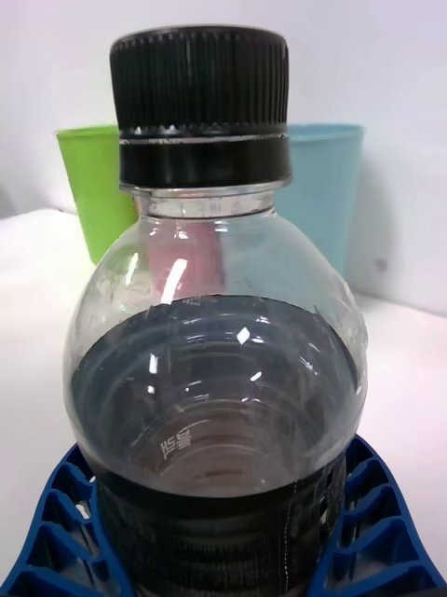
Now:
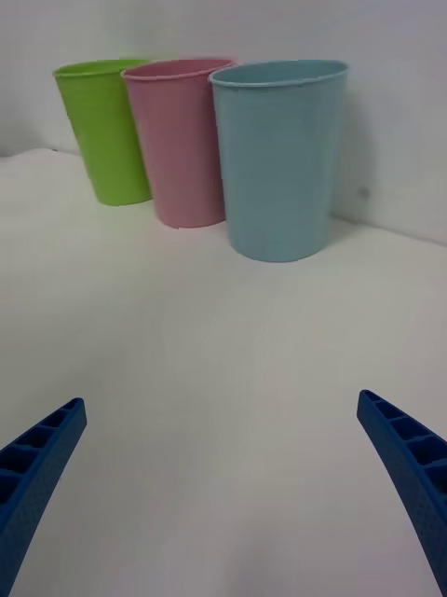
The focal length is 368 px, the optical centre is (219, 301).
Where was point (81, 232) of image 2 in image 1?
[66, 295]
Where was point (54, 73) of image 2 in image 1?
[55, 132]
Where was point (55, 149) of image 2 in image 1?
[59, 209]
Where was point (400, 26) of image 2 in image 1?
[418, 92]
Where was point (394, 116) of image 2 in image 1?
[414, 182]
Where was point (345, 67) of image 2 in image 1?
[359, 129]
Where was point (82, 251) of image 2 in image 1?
[62, 316]
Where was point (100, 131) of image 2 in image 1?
[96, 191]
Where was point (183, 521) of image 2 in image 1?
out of view
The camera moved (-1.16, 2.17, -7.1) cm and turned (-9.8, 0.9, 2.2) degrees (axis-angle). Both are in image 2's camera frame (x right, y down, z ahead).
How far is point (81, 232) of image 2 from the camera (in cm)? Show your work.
In image 1: (66, 295)
Lens distortion: small
Without the rotation = (66, 295) rotated by (9.8, -0.9, -2.2) degrees = (55, 237)
Disparity in x = 55 - 81 = -26 px
Pixels from centre = 55 - 219 = -164 px
Depth = (focal length * move right - pixels from centre * move ahead) / disparity = (368 * (-1.16) - (-164) * (-7.1)) / (-26) = (-426.88 - 1164.4) / (-26) = -1591.28 / (-26) = 61.2 cm
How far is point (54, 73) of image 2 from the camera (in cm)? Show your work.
In image 1: (55, 132)
Lens distortion: small
Without the rotation = (55, 132) rotated by (9.8, -0.9, -2.2) degrees = (23, 54)
Disparity in x = 23 - 54 = -31 px
Pixels from centre = 23 - 219 = -196 px
Depth = (focal length * move right - pixels from centre * move ahead) / disparity = (368 * (-1.16) - (-196) * (-7.1)) / (-31) = (-426.88 - 1391.6) / (-31) = -1818.48 / (-31) = 58.7 cm
